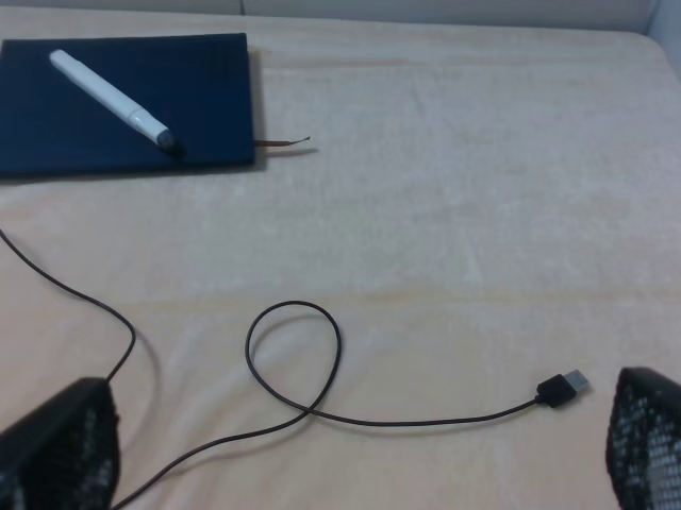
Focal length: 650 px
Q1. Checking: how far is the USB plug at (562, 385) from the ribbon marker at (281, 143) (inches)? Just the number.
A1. 11.0

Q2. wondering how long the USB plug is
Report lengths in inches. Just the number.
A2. 1.3

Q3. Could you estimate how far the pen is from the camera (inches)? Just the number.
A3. 20.1

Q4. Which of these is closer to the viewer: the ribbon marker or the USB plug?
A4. USB plug

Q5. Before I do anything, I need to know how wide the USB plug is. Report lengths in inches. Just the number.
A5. 0.6

